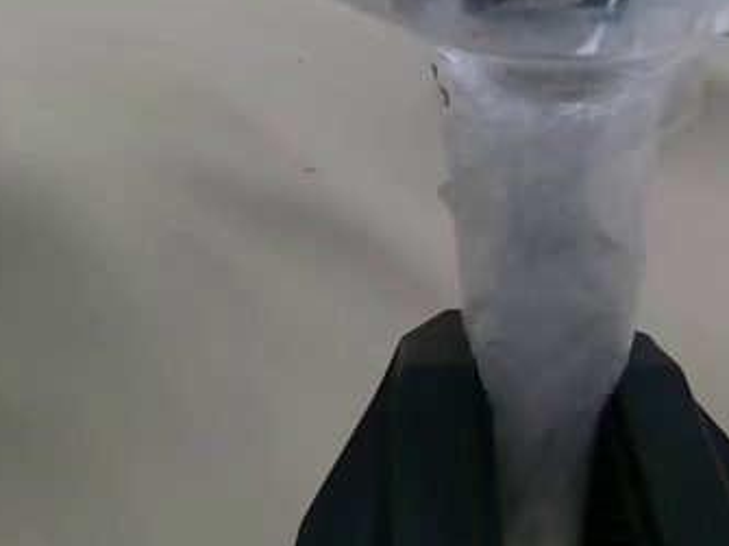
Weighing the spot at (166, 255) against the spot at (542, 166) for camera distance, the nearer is the spot at (542, 166).
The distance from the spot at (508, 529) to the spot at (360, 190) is 17.0 centimeters.
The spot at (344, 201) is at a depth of 23.5 centimeters.
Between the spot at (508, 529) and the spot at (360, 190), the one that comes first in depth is the spot at (508, 529).
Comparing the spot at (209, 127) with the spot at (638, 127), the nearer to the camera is the spot at (638, 127).
